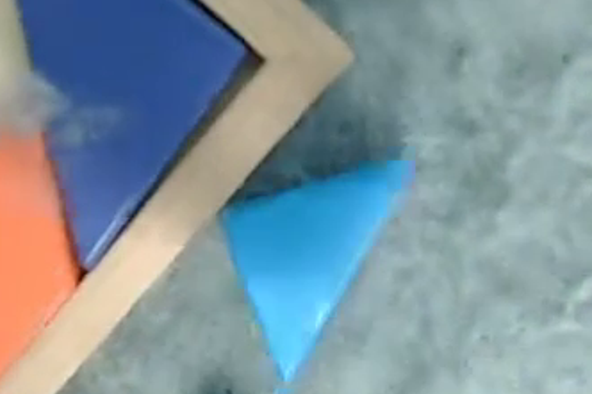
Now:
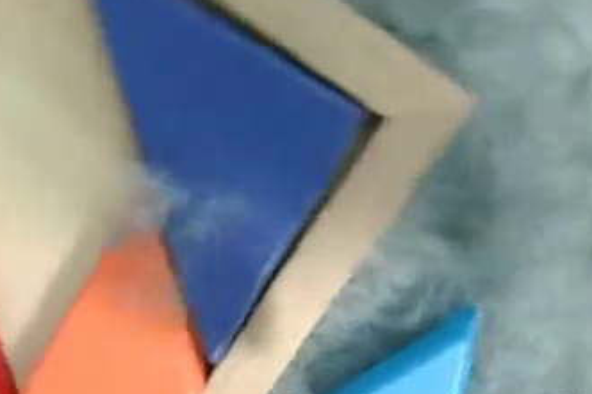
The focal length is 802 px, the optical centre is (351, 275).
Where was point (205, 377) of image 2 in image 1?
[77, 280]
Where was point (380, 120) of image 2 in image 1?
[261, 61]
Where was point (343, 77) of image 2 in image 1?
[226, 12]
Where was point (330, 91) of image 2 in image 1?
[213, 24]
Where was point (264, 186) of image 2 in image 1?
[143, 106]
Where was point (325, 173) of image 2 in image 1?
[201, 102]
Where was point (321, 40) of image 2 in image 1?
out of view
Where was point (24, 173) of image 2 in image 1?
out of view
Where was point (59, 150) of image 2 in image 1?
out of view
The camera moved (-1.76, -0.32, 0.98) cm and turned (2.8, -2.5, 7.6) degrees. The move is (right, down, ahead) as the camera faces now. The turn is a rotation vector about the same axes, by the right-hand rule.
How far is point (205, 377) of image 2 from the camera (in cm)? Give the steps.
Match in image 1: (77, 280)
Lens distortion: small
With the camera's turn undone = (77, 280) rotated by (-2.8, 2.5, -7.6) degrees = (120, 352)
Shift in x = 120 - 205 = -85 px
Pixels from centre = 120 - 351 = -231 px
Depth = (focal length * move right - pixels from centre * move ahead) / shift = (802 * (-1.76) - (-231) * 0.98) / (-85) = (-1411.52 - (-226.38)) / (-85) = -1185.14 / (-85) = 13.9 cm
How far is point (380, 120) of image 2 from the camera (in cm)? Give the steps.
Match in image 1: (261, 61)
Lens distortion: small
With the camera's turn undone = (261, 61) rotated by (-2.8, 2.5, -7.6) degrees = (273, 114)
Shift in x = 273 - 380 = -107 px
Pixels from centre = 273 - 351 = -78 px
Depth = (focal length * move right - pixels from centre * move ahead) / shift = (802 * (-1.76) - (-78) * 0.98) / (-107) = (-1411.52 - (-76.44)) / (-107) = -1335.08 / (-107) = 12.5 cm
